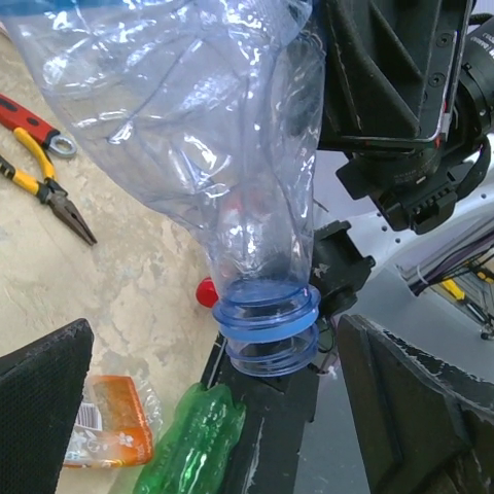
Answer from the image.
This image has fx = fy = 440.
Question: Estimate the distance between the camera and the green-capped bottle near (185, 468).
[A] 0.58 m [B] 0.33 m [C] 0.19 m
Answer: B

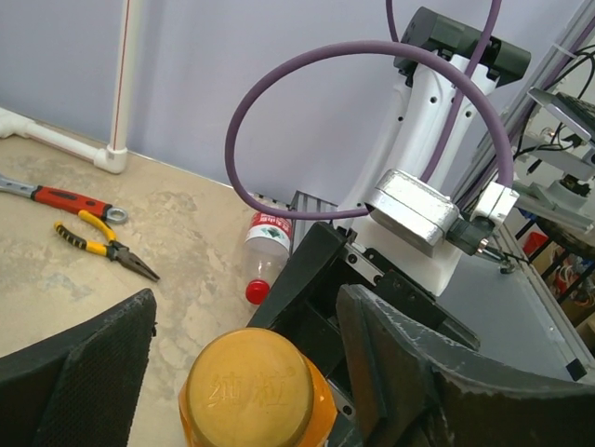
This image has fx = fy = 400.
Question: Estimate the distance between the camera and the red cap near (256, 288).
[A] 0.28 m [B] 0.53 m
Answer: B

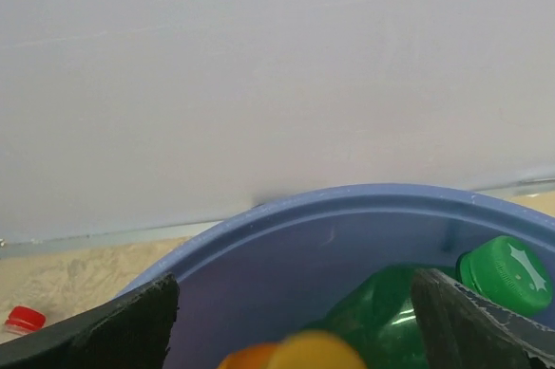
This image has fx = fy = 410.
Question: Estimate the distance between the camera and the green bottle near (372, 318).
[A] 0.79 m [B] 0.37 m [C] 0.18 m
Answer: C

